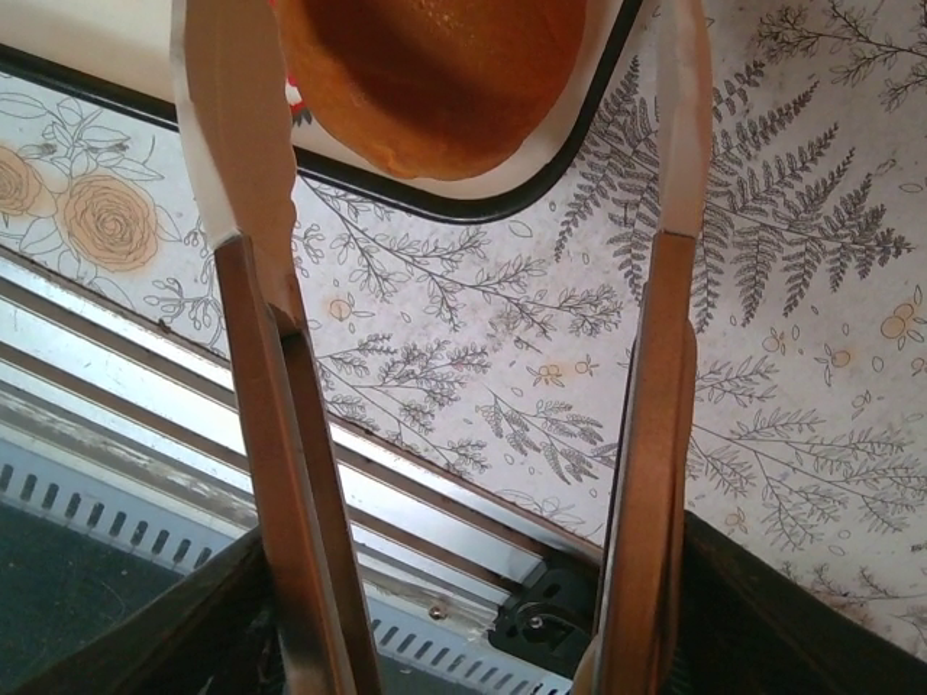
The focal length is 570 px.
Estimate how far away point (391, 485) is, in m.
0.28
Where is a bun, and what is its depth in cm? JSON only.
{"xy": [432, 87], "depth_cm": 15.8}
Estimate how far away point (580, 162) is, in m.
0.21
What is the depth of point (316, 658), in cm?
7.1
